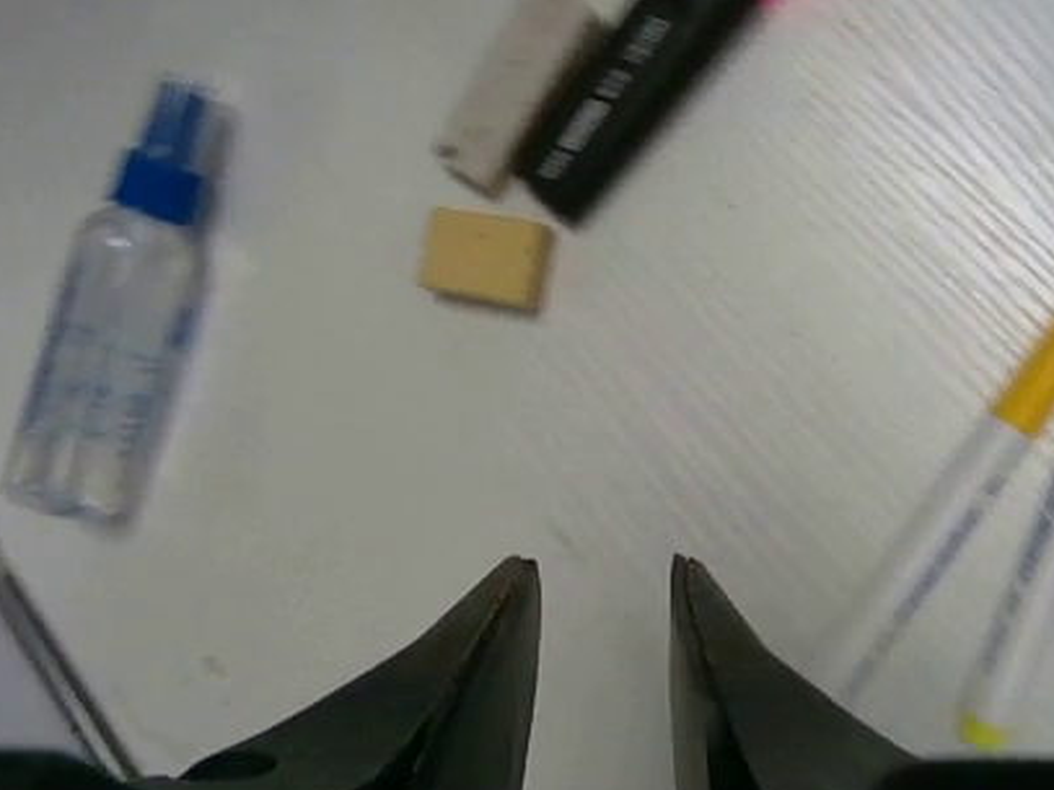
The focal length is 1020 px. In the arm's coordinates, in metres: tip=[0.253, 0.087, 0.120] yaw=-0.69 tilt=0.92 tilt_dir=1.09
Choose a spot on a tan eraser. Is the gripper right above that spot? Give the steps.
Tan eraser: at (488, 260)
Spot straight below the gripper: (740, 536)
Gap right in the picture ~ -0.065 m
Gap up in the picture ~ 0.071 m
Picture right, in the arm's axes = (cos(yaw), sin(yaw)) = (cos(-0.69), sin(-0.69)) = (0.771, -0.637)
Picture up, in the arm's axes = (-sin(yaw), cos(yaw)) = (0.637, 0.771)
Move = gap right * picture right + gap up * picture up = -0.065 * (0.771, -0.637) + 0.071 * (0.637, 0.771) = (-0.005, 0.096) m
Target = tip + move = (0.253, 0.087) + (-0.005, 0.096) = (0.248, 0.183) m
Distance to move = sqrt((-0.005)**2 + 0.096**2) = 0.096 m
Lined up (within 0.02 m)? 0.096 >= 0.02, so no
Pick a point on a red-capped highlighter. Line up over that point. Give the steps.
Red-capped highlighter: at (672, 14)
Spot straight below the gripper: (740, 536)
Gap right in the picture ~ -0.015 m
Gap up in the picture ~ 0.129 m
Picture right, in the arm's axes = (cos(yaw), sin(yaw)) = (cos(-0.69), sin(-0.69)) = (0.771, -0.637)
Picture up, in the arm's axes = (-sin(yaw), cos(yaw)) = (0.637, 0.771)
Move = gap right * picture right + gap up * picture up = -0.015 * (0.771, -0.637) + 0.129 * (0.637, 0.771) = (0.071, 0.109) m
Target = tip + move = (0.253, 0.087) + (0.071, 0.109) = (0.324, 0.196) m
Distance to move = sqrt(0.071**2 + 0.109**2) = 0.130 m
Lined up to begin with (within 0.02 m)? 0.130 >= 0.02, so no
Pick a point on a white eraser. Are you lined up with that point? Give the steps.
White eraser: at (516, 81)
Spot straight below the gripper: (740, 536)
Gap right in the picture ~ -0.058 m
Gap up in the picture ~ 0.118 m
Picture right, in the arm's axes = (cos(yaw), sin(yaw)) = (cos(-0.69), sin(-0.69)) = (0.771, -0.637)
Picture up, in the arm's axes = (-sin(yaw), cos(yaw)) = (0.637, 0.771)
Move = gap right * picture right + gap up * picture up = -0.058 * (0.771, -0.637) + 0.118 * (0.637, 0.771) = (0.030, 0.128) m
Target = tip + move = (0.253, 0.087) + (0.030, 0.128) = (0.283, 0.215) m
Distance to move = sqrt(0.030**2 + 0.128**2) = 0.131 m
Lined up (within 0.02 m)? 0.131 >= 0.02, so no
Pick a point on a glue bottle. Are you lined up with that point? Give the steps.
Glue bottle: at (115, 335)
Spot straight below the gripper: (740, 536)
Gap right in the picture ~ -0.178 m
Gap up in the picture ~ 0.054 m
Picture right, in the arm's axes = (cos(yaw), sin(yaw)) = (cos(-0.69), sin(-0.69)) = (0.771, -0.637)
Picture up, in the arm's axes = (-sin(yaw), cos(yaw)) = (0.637, 0.771)
Move = gap right * picture right + gap up * picture up = -0.178 * (0.771, -0.637) + 0.054 * (0.637, 0.771) = (-0.103, 0.155) m
Target = tip + move = (0.253, 0.087) + (-0.103, 0.155) = (0.150, 0.242) m
Distance to move = sqrt((-0.103)**2 + 0.155**2) = 0.186 m
Lined up (within 0.02 m)? 0.186 >= 0.02, so no
